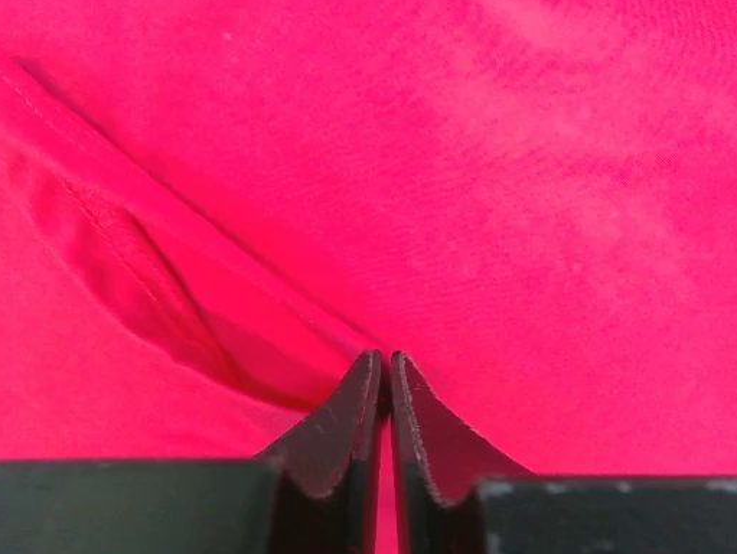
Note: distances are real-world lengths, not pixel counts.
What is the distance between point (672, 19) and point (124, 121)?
15.8cm

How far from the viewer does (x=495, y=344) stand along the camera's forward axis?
171 millimetres

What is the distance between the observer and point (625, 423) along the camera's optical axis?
17.2 cm

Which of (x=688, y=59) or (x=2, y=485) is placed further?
(x=688, y=59)

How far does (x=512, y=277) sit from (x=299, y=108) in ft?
0.26

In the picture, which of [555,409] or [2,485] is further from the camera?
[555,409]

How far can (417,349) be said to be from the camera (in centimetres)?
17.1

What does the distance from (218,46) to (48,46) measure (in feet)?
0.15

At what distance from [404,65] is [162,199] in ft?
0.26

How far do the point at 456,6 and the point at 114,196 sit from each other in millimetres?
109

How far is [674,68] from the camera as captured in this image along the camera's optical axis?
0.16 metres

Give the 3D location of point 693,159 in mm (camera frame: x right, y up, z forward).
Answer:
(96, 35, 164)

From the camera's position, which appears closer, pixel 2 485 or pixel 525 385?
pixel 2 485

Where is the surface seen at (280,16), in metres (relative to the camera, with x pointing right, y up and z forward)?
(-0.024, 0.073, 0.162)

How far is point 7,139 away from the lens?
0.16 m

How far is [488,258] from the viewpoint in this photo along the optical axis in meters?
0.17

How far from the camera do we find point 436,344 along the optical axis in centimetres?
17.1

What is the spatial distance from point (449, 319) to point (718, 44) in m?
0.11

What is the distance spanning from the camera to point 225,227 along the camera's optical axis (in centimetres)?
16.7

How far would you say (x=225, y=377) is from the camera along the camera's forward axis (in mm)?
167

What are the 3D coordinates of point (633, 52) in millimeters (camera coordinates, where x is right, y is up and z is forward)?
(76, 64, 162)
